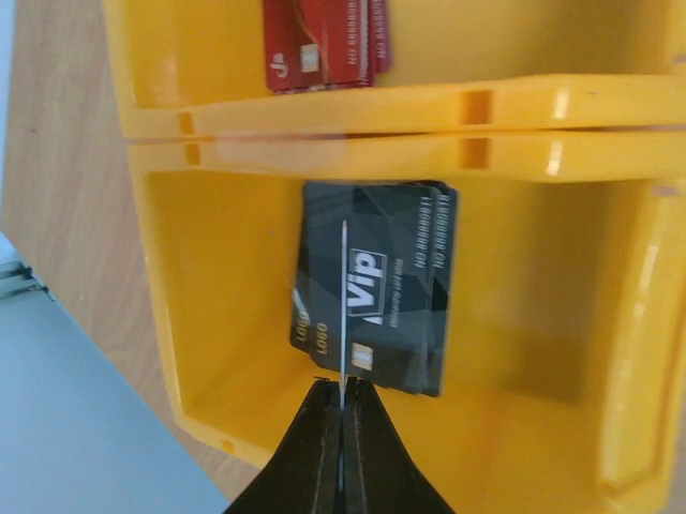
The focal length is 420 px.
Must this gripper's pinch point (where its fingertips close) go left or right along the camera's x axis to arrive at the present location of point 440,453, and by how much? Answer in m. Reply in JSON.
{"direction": "right", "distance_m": 0.035}

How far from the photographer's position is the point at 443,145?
9.3cm

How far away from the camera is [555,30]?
139 millimetres

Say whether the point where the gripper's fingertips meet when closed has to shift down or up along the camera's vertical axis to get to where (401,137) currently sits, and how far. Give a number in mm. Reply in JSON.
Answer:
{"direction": "up", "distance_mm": 61}

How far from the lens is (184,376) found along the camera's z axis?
0.17 metres

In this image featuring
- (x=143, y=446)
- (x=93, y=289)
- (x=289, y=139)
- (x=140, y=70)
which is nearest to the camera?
(x=289, y=139)

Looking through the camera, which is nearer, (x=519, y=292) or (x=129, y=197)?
(x=519, y=292)

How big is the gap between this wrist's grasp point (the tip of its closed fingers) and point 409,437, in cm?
7.3

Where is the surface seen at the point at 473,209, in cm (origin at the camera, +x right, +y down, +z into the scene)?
(5.3, -1.8, 16.8)

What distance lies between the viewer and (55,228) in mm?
344

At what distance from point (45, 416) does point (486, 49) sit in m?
0.43

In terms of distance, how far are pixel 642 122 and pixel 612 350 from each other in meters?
0.06

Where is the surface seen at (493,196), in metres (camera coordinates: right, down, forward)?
(0.060, -0.022, 0.163)

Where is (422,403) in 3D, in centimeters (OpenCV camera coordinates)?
(3.4, 6.1, 17.0)

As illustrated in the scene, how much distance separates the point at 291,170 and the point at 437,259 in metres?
0.07

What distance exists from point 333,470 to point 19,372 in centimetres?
43.9

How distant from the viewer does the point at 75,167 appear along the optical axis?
307 millimetres

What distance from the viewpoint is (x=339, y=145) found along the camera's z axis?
0.11 m

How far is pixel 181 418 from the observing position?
6.90 inches

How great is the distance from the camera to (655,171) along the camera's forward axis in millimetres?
94

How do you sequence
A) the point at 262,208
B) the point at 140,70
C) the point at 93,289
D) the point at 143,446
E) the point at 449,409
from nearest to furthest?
the point at 140,70 → the point at 449,409 → the point at 262,208 → the point at 93,289 → the point at 143,446

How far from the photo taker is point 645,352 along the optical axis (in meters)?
0.12

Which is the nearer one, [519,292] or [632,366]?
[632,366]

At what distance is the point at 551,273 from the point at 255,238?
12.4 centimetres

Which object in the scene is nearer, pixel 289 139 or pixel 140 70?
pixel 289 139

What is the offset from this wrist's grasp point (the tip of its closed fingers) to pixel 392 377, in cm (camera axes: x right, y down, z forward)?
(2.2, 1.8, 8.2)

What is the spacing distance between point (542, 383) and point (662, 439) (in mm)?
47
